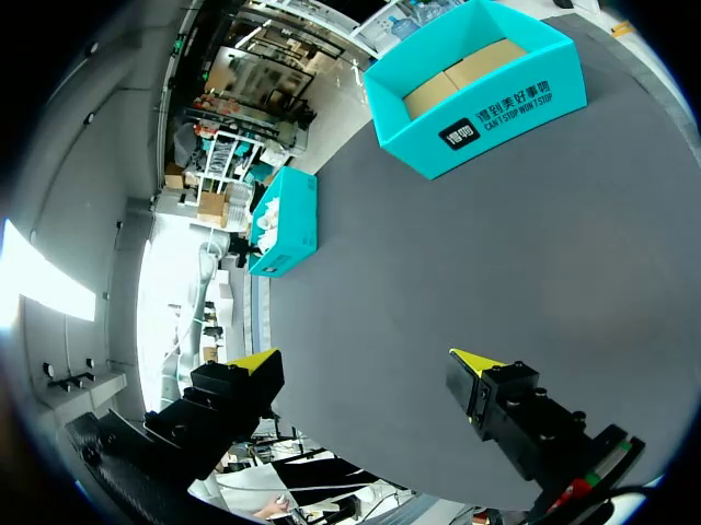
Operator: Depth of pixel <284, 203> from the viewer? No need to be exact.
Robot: 0.67 meters
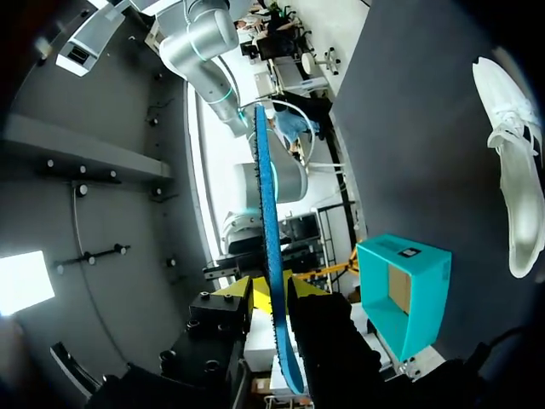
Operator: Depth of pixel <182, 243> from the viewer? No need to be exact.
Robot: 2.98 meters
